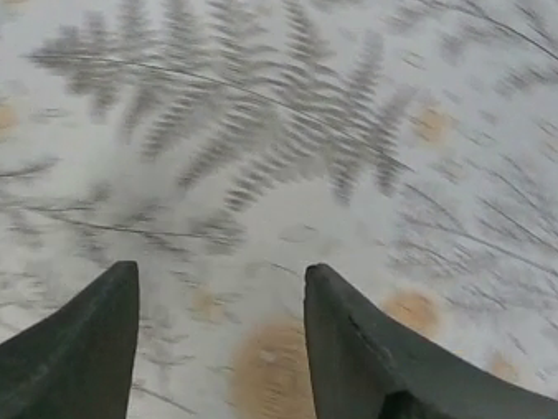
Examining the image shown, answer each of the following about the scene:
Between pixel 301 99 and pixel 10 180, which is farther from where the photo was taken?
pixel 301 99

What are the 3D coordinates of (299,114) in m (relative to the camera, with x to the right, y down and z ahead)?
(0.008, -0.039, 0.268)

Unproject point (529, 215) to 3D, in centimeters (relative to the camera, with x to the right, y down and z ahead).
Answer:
(10.4, 0.2, 28.0)

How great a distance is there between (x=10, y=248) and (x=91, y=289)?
137 mm

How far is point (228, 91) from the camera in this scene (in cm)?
26.4

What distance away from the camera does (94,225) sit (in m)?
0.25

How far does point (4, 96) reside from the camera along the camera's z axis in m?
0.25

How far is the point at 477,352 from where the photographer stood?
0.27m

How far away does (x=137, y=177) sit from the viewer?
0.25 metres

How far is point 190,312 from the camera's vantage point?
0.25 meters

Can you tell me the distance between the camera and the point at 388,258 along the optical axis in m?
0.27

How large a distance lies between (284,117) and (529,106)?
0.11 metres

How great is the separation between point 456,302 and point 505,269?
0.085ft

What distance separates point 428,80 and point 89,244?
15.7cm

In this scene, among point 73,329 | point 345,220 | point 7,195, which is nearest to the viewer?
point 73,329

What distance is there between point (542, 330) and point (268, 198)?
12.4 centimetres

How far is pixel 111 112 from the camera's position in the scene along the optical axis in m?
0.25

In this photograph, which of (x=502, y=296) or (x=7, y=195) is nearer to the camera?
(x=7, y=195)

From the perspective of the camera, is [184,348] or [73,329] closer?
[73,329]

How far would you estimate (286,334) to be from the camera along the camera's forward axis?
253mm

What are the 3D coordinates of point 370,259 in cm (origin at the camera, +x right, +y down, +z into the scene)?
(3.6, 2.0, 26.4)

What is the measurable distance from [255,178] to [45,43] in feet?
0.33

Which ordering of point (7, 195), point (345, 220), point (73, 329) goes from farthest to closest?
point (345, 220) → point (7, 195) → point (73, 329)
